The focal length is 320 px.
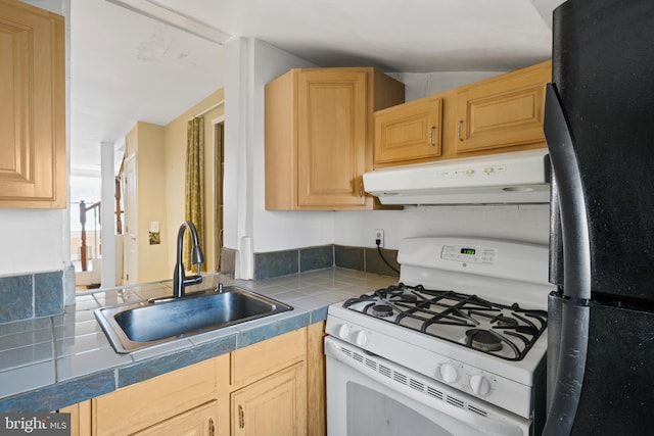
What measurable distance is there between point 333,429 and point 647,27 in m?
1.57

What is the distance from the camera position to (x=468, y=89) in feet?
4.57

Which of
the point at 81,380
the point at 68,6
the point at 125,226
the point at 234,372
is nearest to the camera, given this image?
the point at 81,380

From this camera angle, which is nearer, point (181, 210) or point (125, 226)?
point (181, 210)

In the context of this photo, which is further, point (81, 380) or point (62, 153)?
point (62, 153)

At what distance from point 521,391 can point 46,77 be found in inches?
70.6

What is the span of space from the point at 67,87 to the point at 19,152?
485mm

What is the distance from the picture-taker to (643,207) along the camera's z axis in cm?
49

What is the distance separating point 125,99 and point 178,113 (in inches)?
23.9

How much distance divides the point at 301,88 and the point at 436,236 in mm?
1076

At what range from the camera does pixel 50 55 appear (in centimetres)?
113

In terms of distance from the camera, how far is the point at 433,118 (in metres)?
1.50

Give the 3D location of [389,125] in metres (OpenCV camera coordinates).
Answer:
(0.32, -0.48, 1.66)

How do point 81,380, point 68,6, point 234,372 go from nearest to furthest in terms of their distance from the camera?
point 81,380 < point 234,372 < point 68,6

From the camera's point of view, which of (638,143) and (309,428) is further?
(309,428)

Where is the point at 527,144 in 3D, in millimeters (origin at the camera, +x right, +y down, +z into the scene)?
(756, -277, 1222)

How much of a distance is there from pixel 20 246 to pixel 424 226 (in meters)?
1.84

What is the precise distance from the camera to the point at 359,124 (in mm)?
1729

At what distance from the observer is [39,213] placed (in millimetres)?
1280

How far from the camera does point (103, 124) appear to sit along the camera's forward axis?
3793 millimetres

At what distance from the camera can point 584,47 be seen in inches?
22.0

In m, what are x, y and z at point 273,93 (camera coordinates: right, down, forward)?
(-0.31, -0.71, 1.85)

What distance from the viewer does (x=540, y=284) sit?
4.42 feet
